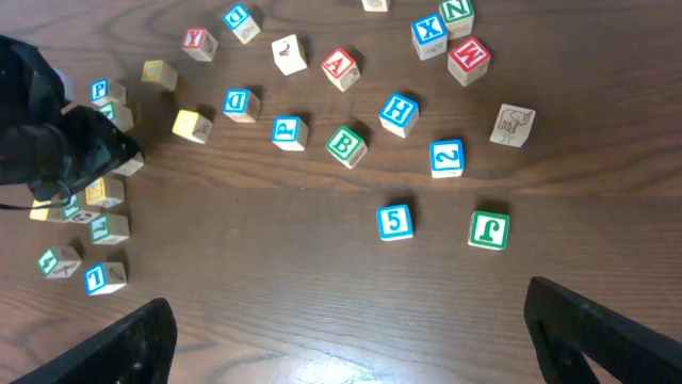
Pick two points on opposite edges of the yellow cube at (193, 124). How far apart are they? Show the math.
Physical size ≈ 3.4 cm
Opposite edges: (188, 139), (197, 113)
Apparent size = √((197 − 188)² + (139 − 113)²) = 28 px
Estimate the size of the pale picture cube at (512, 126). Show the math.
Physical size ≈ 3.6 cm
Opposite edges: (507, 144), (518, 107)
Apparent size = √((518 − 507)² + (144 − 107)²) = 39 px
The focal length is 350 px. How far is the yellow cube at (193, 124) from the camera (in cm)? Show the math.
Distance = focal length × physical size / apparent size = 350 × 3.4 / 28 = 42.5 cm
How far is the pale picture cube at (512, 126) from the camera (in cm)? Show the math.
Distance = focal length × physical size / apparent size = 350 × 3.6 / 39 = 32.3 cm
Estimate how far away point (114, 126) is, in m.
0.385
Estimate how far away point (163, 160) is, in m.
0.460
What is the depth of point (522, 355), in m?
0.306
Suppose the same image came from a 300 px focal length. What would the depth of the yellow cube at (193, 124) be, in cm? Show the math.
Distance = focal length × physical size / apparent size = 300 × 3.4 / 28 = 36.4 cm
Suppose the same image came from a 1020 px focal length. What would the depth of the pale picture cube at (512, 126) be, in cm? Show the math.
Distance = focal length × physical size / apparent size = 1020 × 3.6 / 39 = 94.2 cm
